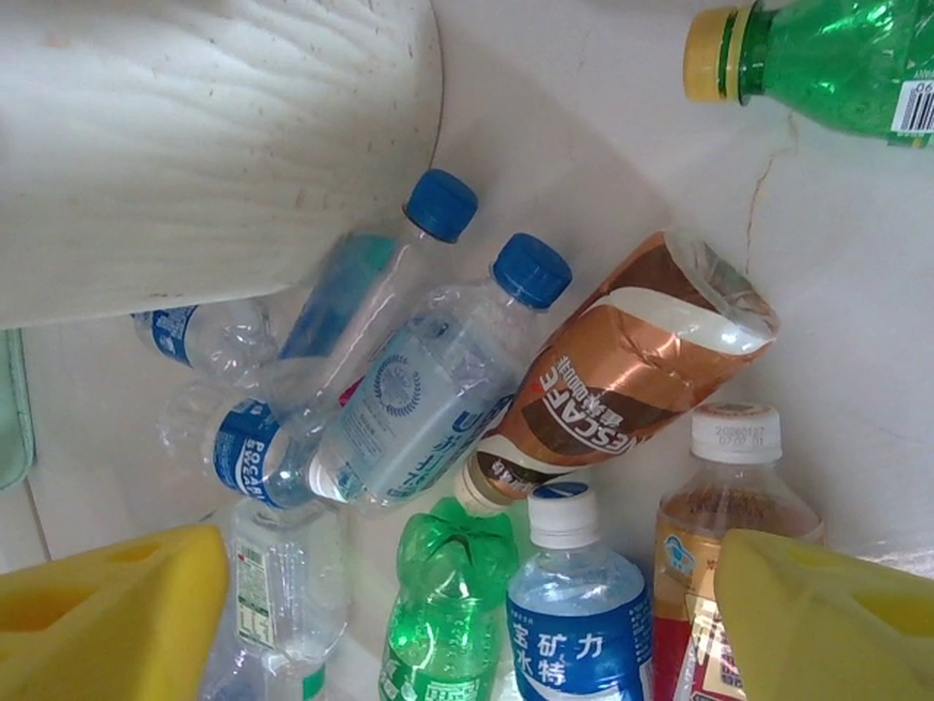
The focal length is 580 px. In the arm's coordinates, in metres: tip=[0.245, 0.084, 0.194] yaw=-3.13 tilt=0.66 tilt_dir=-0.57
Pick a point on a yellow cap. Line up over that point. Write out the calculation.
Yellow cap: at (708, 56)
Spot straight below the gripper: (672, 407)
Gap right in the picture ≈ 0.005 m
Gap up in the picture ≈ 0.119 m
Picture right, in the arm's axes = (cos(yaw), sin(yaw)) = (cos(-3.13), sin(-3.13)) = (-1.000, -0.012)
Picture up, in the arm's axes = (-sin(yaw), cos(yaw)) = (0.012, -1.000)
Move = gap right * picture right + gap up * picture up = 0.005 * (-1.000, -0.012) + 0.119 * (0.012, -1.000) = (-0.004, -0.119) m
New position = tip + move = (0.245, 0.084) + (-0.004, -0.119) = (0.241, -0.035) m
Length of the move = sqrt((-0.004)^2 + (-0.119)^2) = 0.119 m
Lined up before the move (within 0.02 m)? 0.119 >= 0.02, so no
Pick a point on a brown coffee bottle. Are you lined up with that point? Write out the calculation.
Brown coffee bottle: at (628, 373)
Spot straight below the gripper: (672, 407)
Gap right in the picture ≈ -0.013 m
Gap up in the picture ≈ 0.012 m
Picture right, in the arm's axes = (cos(yaw), sin(yaw)) = (cos(-3.13), sin(-3.13)) = (-1.000, -0.012)
Picture up, in the arm's axes = (-sin(yaw), cos(yaw)) = (0.012, -1.000)
Move = gap right * picture right + gap up * picture up = -0.013 * (-1.000, -0.012) + 0.012 * (0.012, -1.000) = (0.013, -0.012) m
New position = tip + move = (0.245, 0.084) + (0.013, -0.012) = (0.258, 0.072) m
Length of the move = sqrt(0.013^2 + (-0.012)^2) = 0.018 m
Lined up (within 0.02 m)? 0.018 < 0.02, so yes
